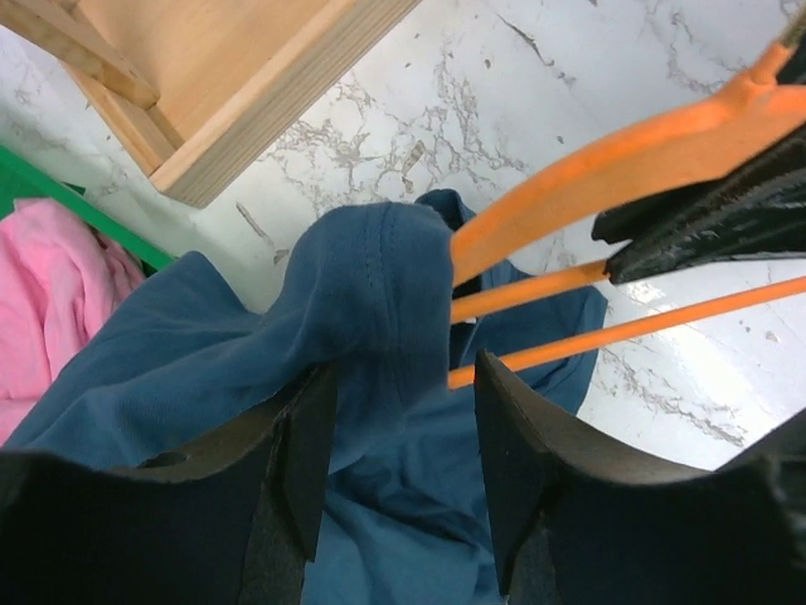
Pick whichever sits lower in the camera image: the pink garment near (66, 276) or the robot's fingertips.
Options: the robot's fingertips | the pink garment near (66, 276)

the robot's fingertips

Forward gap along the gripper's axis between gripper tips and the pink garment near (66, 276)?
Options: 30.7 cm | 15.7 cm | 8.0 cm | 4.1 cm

15.7 cm

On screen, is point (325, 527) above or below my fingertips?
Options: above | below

below

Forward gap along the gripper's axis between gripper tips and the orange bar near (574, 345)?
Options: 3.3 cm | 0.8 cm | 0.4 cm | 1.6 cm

3.3 cm

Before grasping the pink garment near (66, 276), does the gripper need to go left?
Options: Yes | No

Yes

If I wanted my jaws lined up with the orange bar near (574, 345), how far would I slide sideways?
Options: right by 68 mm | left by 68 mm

right by 68 mm

